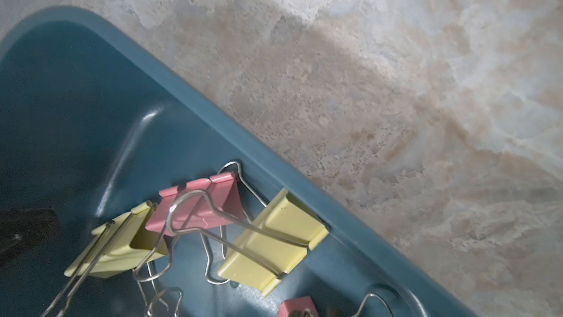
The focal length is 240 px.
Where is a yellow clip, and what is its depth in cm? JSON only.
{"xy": [133, 242], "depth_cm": 13.3}
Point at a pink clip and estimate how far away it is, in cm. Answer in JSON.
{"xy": [221, 185], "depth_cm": 13.4}
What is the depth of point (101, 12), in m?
0.17
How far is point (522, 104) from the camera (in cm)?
11.1
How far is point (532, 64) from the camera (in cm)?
10.9
